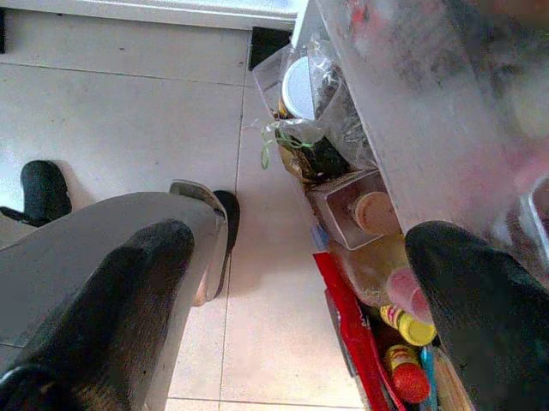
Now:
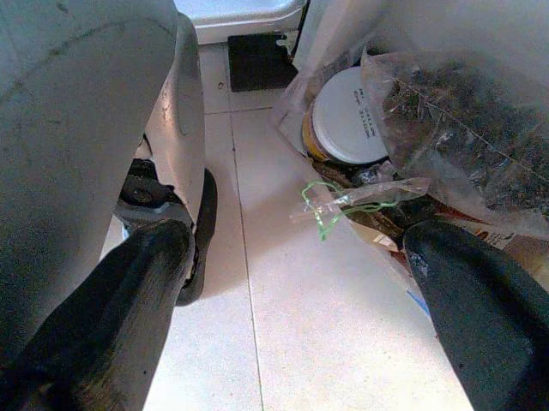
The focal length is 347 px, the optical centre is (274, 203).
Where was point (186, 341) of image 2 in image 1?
hidden
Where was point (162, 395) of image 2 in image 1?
hidden
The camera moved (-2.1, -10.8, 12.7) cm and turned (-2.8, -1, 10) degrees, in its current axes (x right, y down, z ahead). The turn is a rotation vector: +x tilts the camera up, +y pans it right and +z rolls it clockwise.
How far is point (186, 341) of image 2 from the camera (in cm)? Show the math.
Same point in image 1: hidden, so can't triangulate
Estimated depth: about 50.7 cm
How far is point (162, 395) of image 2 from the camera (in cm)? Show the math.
Same point in image 1: hidden, so can't triangulate
Estimated depth: about 50.4 cm
